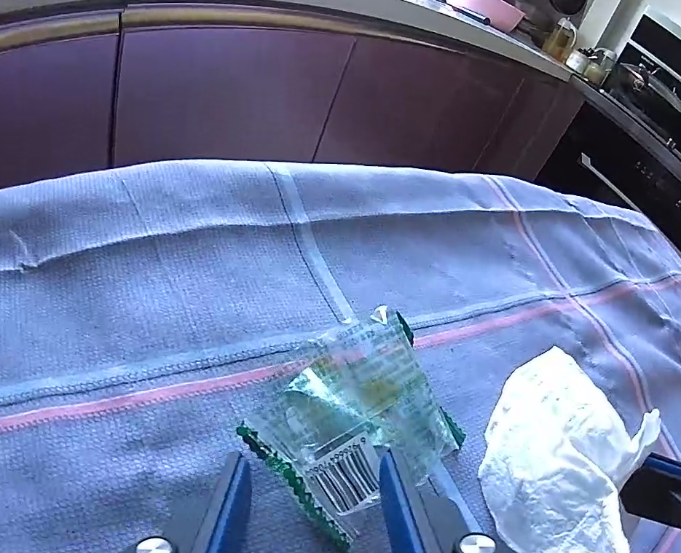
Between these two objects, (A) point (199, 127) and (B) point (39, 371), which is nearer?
(B) point (39, 371)

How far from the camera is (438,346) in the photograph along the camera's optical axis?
0.188 meters

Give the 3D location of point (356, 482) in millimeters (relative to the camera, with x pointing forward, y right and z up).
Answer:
(117, 5, -57)

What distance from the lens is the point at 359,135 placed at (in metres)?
0.754

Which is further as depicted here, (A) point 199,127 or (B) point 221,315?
(A) point 199,127

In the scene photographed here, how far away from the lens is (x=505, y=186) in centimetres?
31.3

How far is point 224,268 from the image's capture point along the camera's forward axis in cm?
17.1

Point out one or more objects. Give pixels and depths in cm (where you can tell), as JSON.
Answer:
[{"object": "clear green-edged wrapper", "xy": [354, 422]}, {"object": "checked tablecloth", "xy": [76, 331], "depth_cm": 13.0}]

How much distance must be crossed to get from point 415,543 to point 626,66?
5.619ft

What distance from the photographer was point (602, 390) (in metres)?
0.209

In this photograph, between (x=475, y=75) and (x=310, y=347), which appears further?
(x=475, y=75)

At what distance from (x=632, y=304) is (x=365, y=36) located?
1.652ft

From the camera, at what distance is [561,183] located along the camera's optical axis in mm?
1398

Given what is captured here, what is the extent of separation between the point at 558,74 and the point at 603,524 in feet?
4.619

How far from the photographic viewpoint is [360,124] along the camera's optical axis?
73.5 centimetres

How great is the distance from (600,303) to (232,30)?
44.5 cm

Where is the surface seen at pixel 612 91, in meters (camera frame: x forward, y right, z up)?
(1.314, 0.982, 0.712)

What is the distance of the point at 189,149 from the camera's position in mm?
517
